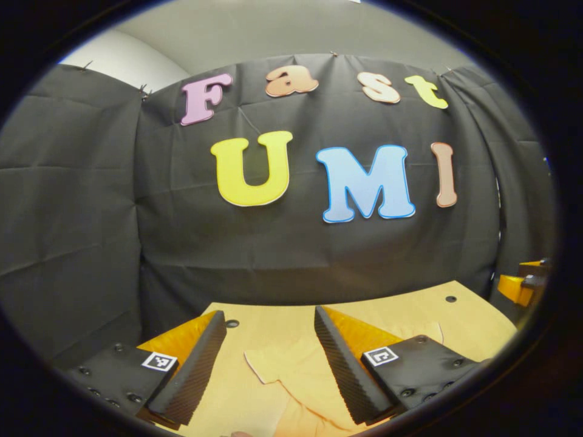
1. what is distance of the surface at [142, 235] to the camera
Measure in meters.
0.842 m.
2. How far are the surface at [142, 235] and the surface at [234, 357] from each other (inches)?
34.1 in.
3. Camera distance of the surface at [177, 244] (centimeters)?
81.7 cm.
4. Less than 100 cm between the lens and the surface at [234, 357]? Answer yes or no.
Yes.
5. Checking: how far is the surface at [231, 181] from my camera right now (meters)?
0.803 m.
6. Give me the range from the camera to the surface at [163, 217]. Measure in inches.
32.6 in.
